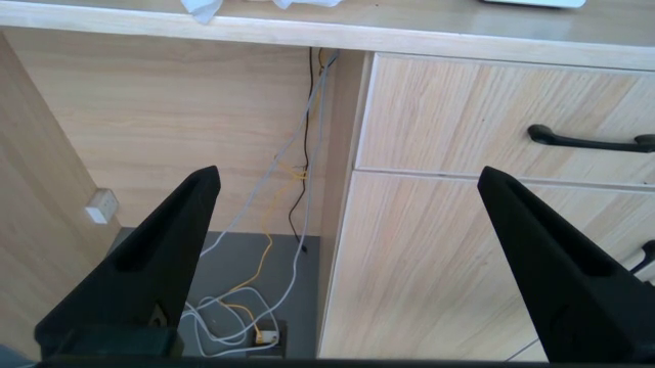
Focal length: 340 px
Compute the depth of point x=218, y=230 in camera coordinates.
About 1259 mm.
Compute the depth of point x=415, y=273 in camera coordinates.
About 518 mm.
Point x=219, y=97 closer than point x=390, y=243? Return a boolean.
False
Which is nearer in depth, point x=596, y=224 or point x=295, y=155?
Point x=596, y=224.
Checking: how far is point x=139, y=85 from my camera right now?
About 852 mm.
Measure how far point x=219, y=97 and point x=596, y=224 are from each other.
About 794 mm.
